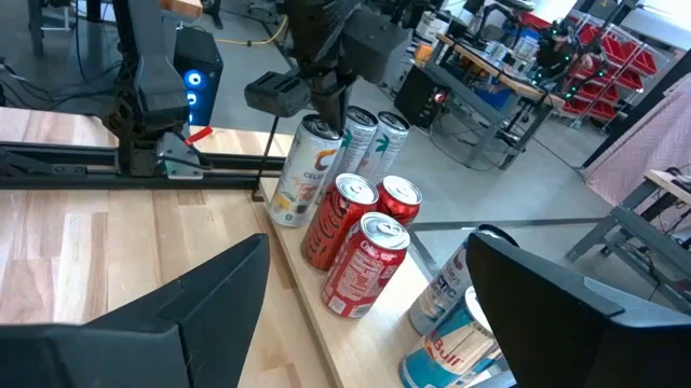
what correction lines the end effector up with the silver canned beverage @ column 447, row 287? horizontal and vertical
Report lengths in cm. Reply in plain English.
Shift 10.7 centimetres to the right and 18.7 centimetres down.
Compute the up-down displacement of the can @ column 370, row 257 from the gripper's pointing axis in the end effector's frame. Report lengths in cm. Reply in plain English.
Moving 13.3 centimetres down aligns it.
What's the depth of the silver canned beverage @ column 447, row 287 in this frame? Report lengths in cm. Reply in plain English.
Its depth is about 39.7 centimetres.
how far forward along the gripper's pointing direction is the can @ column 370, row 257 relative to the finger tips
Report lengths in cm. Reply in plain English.
It's 21.3 centimetres.
